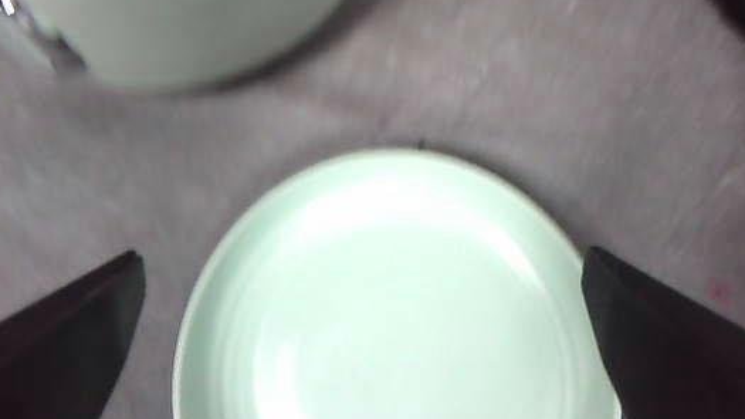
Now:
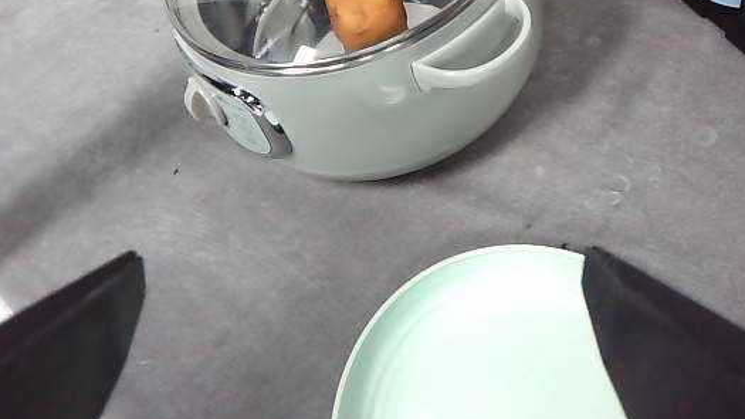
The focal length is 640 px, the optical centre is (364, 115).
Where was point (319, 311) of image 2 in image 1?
[151, 251]
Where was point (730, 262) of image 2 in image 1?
[590, 144]
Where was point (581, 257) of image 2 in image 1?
[440, 163]
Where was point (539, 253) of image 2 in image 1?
[396, 161]
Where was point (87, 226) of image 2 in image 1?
out of view
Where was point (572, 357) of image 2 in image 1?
[435, 268]
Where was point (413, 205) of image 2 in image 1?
[251, 112]
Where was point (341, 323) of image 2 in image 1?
[178, 261]
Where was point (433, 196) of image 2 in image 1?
[273, 100]
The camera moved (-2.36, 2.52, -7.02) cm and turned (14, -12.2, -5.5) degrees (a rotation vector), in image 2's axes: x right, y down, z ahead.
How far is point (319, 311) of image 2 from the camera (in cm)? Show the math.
In image 1: (151, 251)
Lens distortion: small
Without the rotation = (151, 251) rotated by (-14, 12.2, 5.5) degrees = (264, 399)
Shift in y = 399 − 311 = 88 px
Pixels from centre = 399 − 115 = 284 px
Depth = (focal length × move down − pixels from centre × move ahead) ÷ shift = (640 × 2.52 − 284 × (-7.02)) ÷ 88 = (1612.8 − (-1993.68)) ÷ 88 = 3606.48 ÷ 88 = 41.0 cm
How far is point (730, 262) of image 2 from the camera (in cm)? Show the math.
In image 1: (590, 144)
Lens distortion: small
Without the rotation = (590, 144) rotated by (-14, 12.2, 5.5) degrees = (763, 352)
Shift in y = 352 − 262 = 90 px
Pixels from centre = 352 − 115 = 237 px
Depth = (focal length × move down − pixels from centre × move ahead) ÷ shift = (640 × 2.52 − 237 × (-7.02)) ÷ 90 = (1612.8 − (-1663.74)) ÷ 90 = 3276.54 ÷ 90 = 36.4 cm
